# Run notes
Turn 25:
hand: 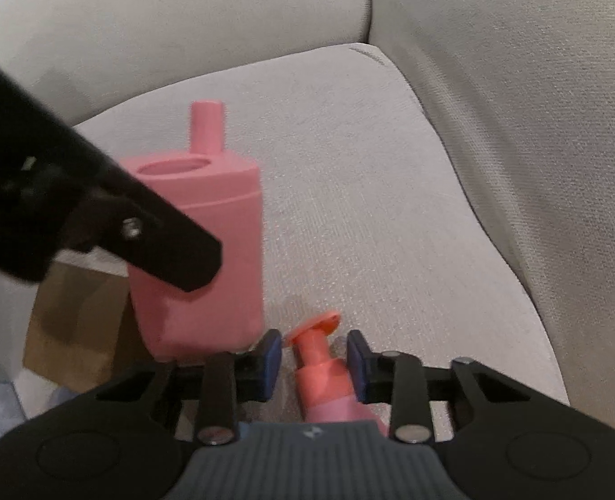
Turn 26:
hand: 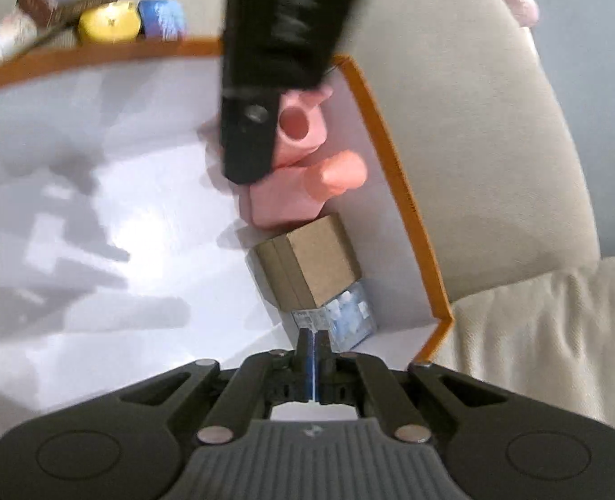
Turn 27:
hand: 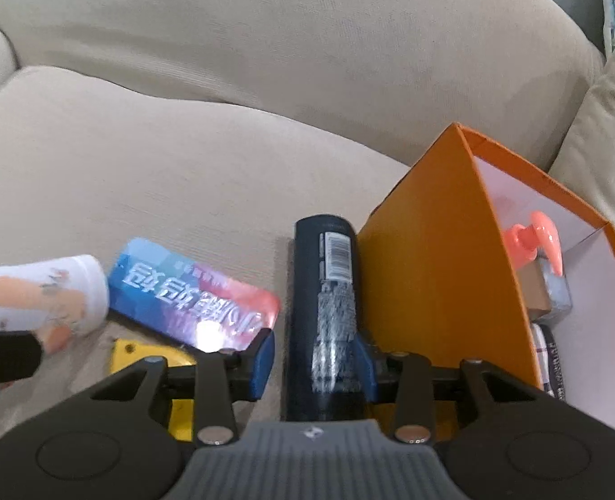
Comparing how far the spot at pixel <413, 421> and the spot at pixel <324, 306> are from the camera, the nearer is the spot at pixel <413, 421>.
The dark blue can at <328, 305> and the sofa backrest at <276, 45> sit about 10.2 inches from each other.
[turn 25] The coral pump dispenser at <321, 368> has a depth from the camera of 5.0 inches.
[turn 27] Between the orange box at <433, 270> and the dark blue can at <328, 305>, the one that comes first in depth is the orange box.
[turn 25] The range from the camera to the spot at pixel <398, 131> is 8.6 inches.
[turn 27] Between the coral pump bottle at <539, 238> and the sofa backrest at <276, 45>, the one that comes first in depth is the coral pump bottle.
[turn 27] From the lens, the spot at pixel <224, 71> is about 11.7 inches away.
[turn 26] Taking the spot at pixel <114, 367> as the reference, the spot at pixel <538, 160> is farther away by 4.7 inches.
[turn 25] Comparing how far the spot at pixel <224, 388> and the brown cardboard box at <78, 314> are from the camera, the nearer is the spot at pixel <224, 388>.
